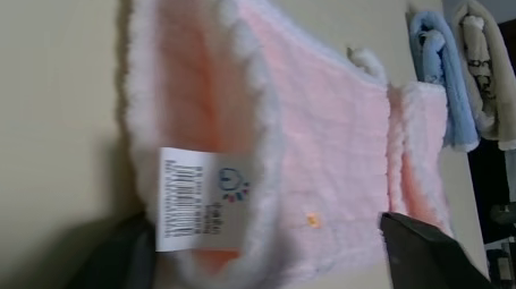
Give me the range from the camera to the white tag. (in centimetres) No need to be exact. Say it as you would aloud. Twelve centimetres
